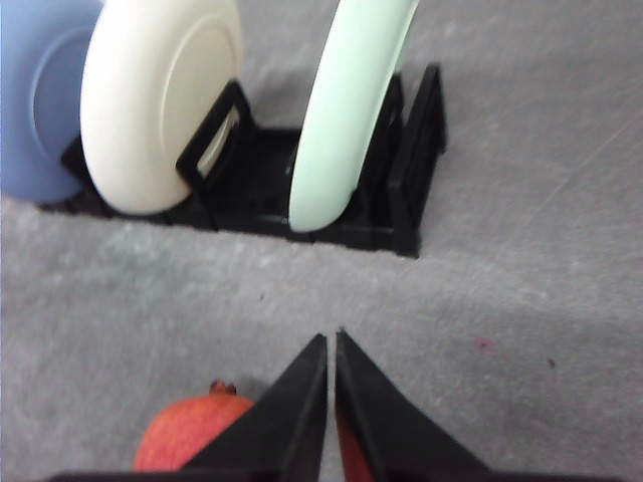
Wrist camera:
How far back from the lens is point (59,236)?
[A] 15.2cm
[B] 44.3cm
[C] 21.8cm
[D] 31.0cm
B
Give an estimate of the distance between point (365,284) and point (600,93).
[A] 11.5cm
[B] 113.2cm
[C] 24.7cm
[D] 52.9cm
C
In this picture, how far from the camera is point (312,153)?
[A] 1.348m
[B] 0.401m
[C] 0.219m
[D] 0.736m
C
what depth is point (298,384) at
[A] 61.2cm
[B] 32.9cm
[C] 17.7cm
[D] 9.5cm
D
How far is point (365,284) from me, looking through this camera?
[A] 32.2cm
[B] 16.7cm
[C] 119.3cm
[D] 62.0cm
A
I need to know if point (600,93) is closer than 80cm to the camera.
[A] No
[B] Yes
B
